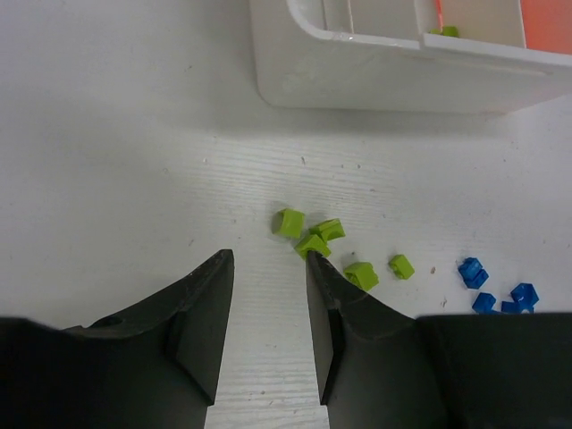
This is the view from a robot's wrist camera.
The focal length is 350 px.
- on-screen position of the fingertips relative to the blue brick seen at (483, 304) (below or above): above
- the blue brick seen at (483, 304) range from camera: 27.2 cm
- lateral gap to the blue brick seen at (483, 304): right: 15.9 cm
